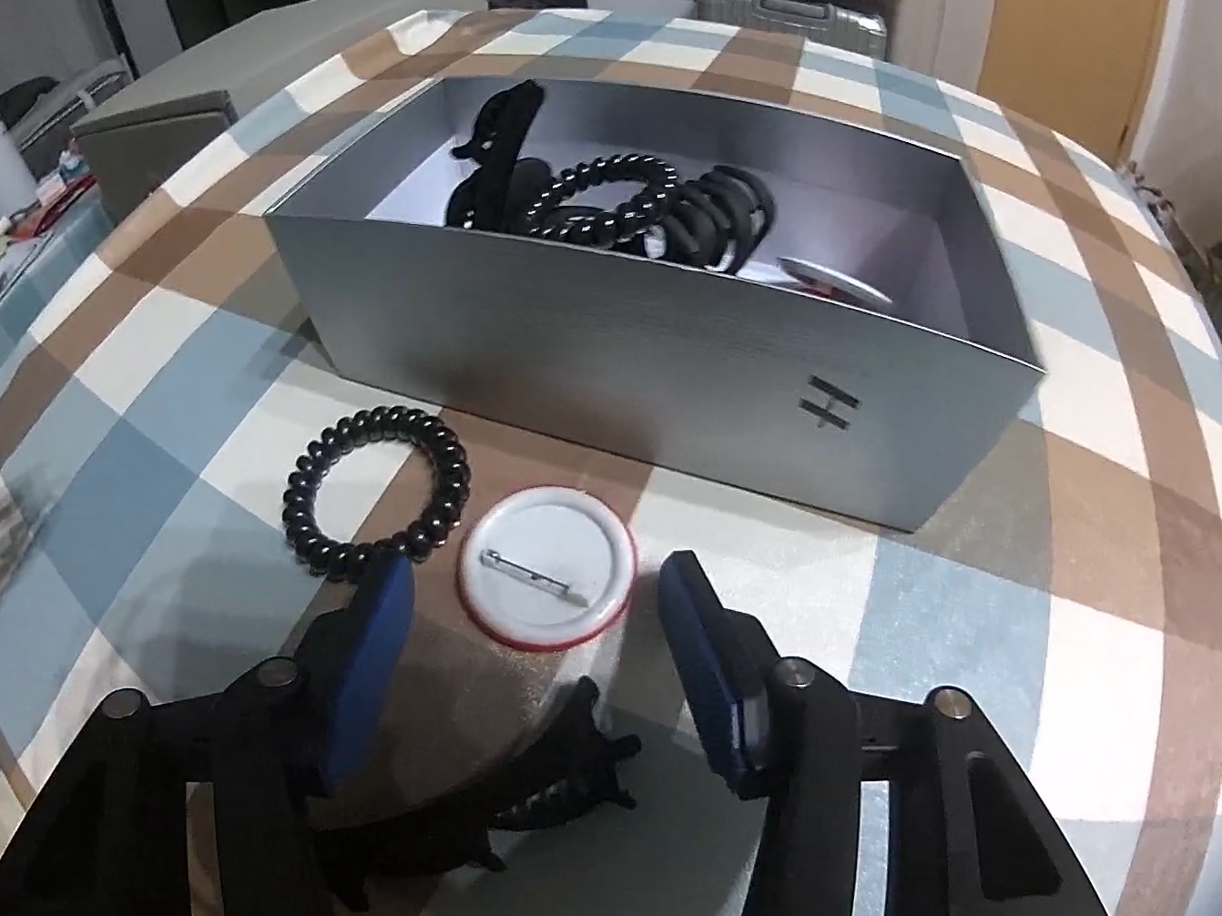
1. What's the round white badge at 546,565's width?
about 4.2 cm
